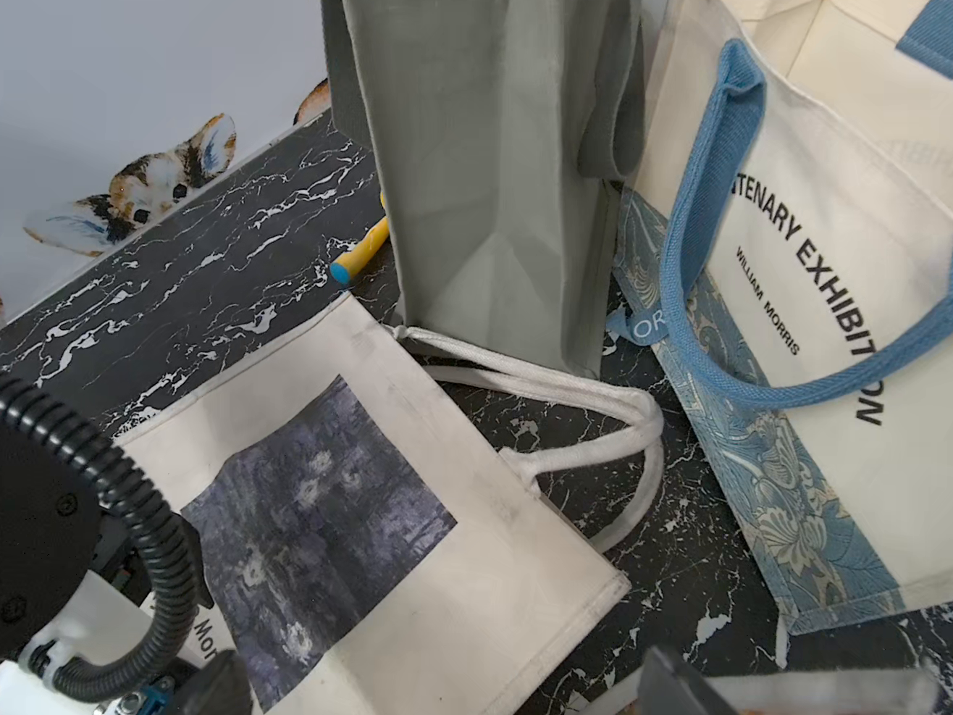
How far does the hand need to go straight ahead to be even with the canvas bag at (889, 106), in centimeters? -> 27.7cm
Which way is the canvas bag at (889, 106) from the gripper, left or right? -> Right
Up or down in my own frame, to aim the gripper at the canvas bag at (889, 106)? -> Up
